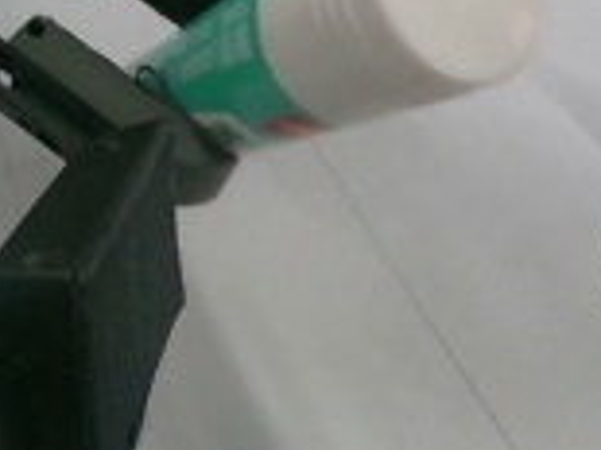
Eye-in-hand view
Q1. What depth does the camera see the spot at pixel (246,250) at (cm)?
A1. 24.7

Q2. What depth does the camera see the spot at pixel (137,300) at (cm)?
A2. 8.3

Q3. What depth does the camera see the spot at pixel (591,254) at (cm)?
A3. 23.5

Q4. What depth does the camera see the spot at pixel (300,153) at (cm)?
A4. 26.9

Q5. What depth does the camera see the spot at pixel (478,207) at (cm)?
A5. 24.9

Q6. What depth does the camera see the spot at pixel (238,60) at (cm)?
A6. 12.1

